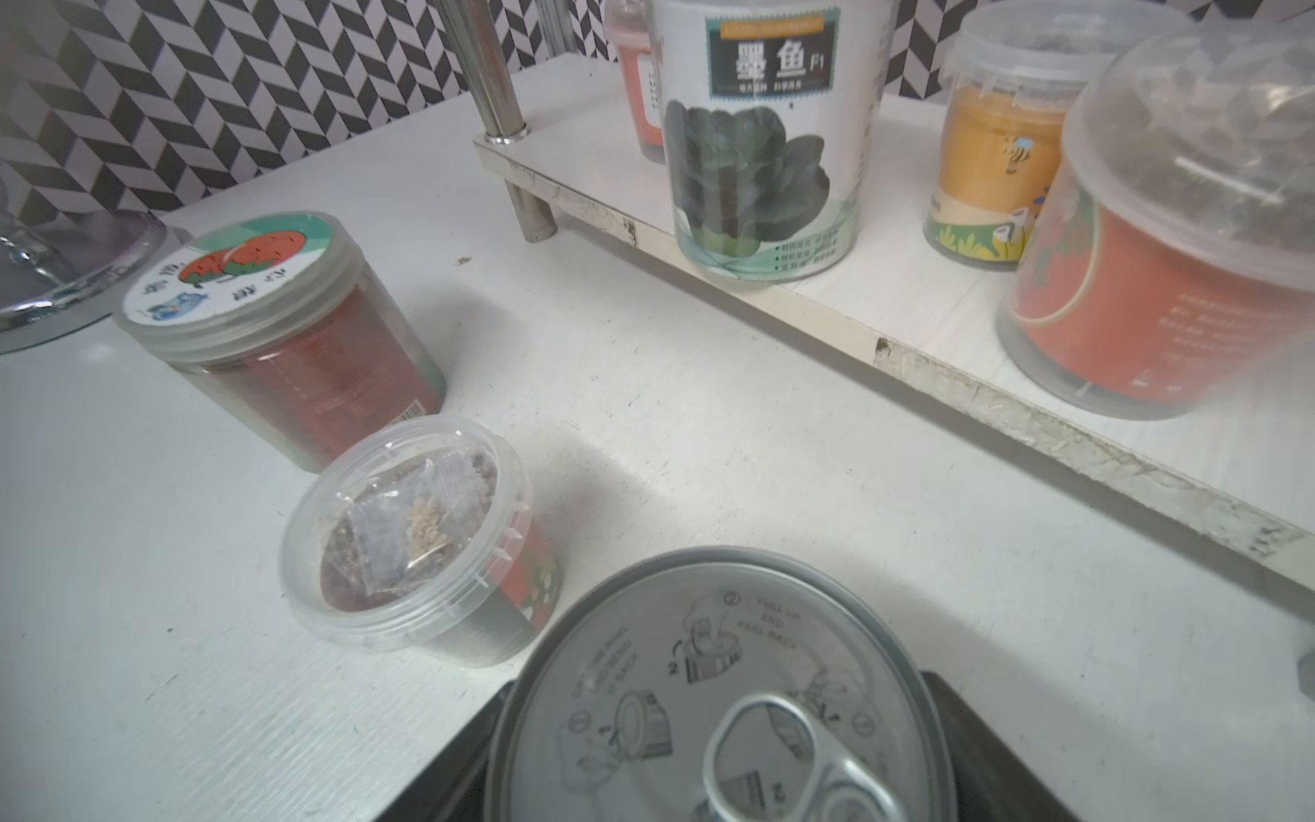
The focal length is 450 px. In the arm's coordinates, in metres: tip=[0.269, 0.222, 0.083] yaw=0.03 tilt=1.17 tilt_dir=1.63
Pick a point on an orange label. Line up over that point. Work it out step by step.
Orange label: pixel (1148, 320)
Spot straight below the gripper: (711, 749)
Offset right in the image ~ 0.112 m
Offset up in the image ~ 0.070 m
Image right, in the arm's axes = (cos(yaw), sin(yaw)) = (cos(0.03), sin(0.03)) = (1.000, 0.030)
Image up, in the arm's axes = (-sin(yaw), cos(yaw)) = (-0.030, 1.000)
Move = offset right * image right + offset up * image up = 0.112 * (1.000, 0.030) + 0.070 * (-0.030, 1.000) = (0.110, 0.073) m
Goal = tip + move = (0.269, 0.222) + (0.110, 0.073) = (0.379, 0.295) m
Distance to move = sqrt(0.110**2 + 0.073**2) = 0.132 m
Lined up already (within 0.02 m)? 0.132 >= 0.02, so no
